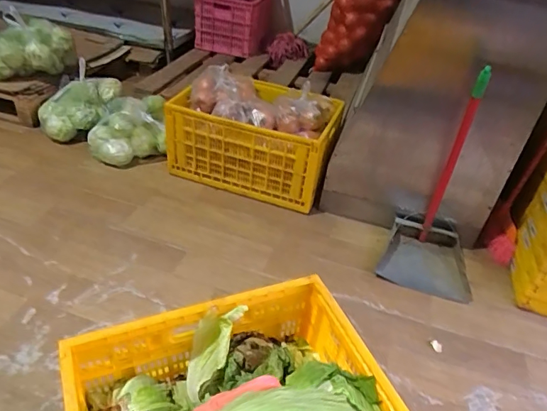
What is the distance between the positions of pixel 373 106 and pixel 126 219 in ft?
3.003

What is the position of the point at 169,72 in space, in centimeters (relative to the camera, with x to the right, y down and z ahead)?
(-60.5, -76.8, 257.7)

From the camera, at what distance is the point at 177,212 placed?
61.97 inches

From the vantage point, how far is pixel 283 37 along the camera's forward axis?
2560mm

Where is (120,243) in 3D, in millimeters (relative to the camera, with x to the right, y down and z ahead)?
(-503, 126, 1458)

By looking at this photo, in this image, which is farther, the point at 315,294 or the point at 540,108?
the point at 540,108

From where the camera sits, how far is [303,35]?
8.620 ft

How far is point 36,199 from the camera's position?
5.432ft

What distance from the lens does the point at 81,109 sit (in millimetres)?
2223

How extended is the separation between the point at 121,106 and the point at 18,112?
0.811 metres

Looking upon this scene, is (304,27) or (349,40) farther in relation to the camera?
(304,27)

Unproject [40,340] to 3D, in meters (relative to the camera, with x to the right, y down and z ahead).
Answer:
(-0.605, 0.349, 1.139)

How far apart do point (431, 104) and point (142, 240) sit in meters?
1.000

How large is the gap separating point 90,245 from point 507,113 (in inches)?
52.33

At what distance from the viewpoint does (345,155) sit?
155.4 centimetres

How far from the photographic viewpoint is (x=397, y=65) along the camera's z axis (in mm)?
1256

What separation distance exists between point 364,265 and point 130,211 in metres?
0.840

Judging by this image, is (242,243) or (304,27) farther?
(304,27)

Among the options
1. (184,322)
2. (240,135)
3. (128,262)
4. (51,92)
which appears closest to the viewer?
(184,322)

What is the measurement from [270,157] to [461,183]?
2.037ft

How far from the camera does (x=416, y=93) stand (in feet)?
4.332

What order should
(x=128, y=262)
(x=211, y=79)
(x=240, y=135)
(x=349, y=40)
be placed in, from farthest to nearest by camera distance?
(x=349, y=40) → (x=211, y=79) → (x=240, y=135) → (x=128, y=262)

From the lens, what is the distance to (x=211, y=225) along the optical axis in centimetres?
153.8
